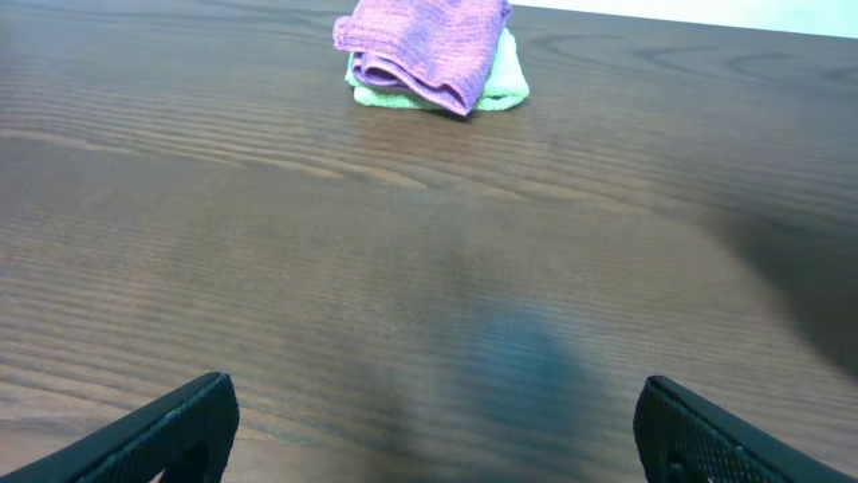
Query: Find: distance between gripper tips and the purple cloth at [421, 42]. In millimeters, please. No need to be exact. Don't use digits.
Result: Three hundred twenty-three millimetres.
